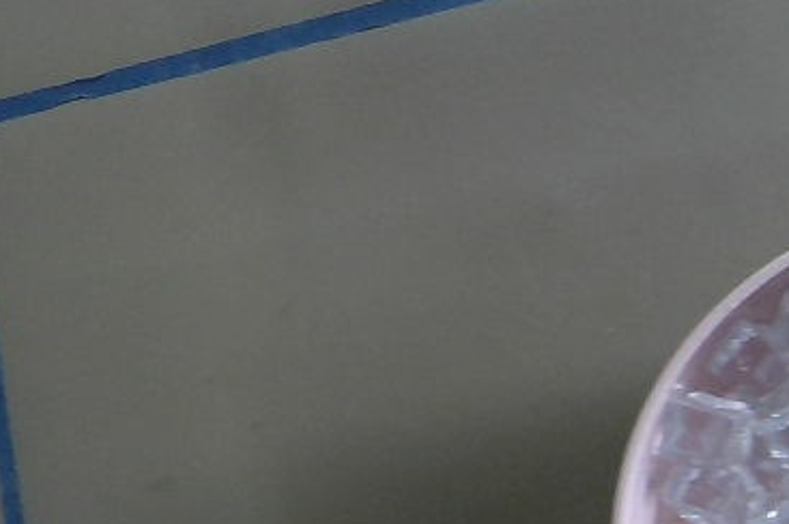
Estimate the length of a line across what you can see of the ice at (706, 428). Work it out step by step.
Actual span ~ 2.2 cm
Edges: (700, 464), (712, 396)
Span in pixels = sqrt((712 - 700)**2 + (464 - 396)**2) = 69 px
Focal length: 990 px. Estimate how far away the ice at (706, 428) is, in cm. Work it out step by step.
Distance from the camera = focal length * actual span / span in pixels = 990 * 2.2 / 69 = 31.6 cm
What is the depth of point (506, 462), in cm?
38.8
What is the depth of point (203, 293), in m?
0.416
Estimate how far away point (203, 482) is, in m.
0.415
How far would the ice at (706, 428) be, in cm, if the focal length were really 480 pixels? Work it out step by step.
Distance from the camera = focal length * actual span / span in pixels = 480 * 2.2 / 69 = 15.3 cm
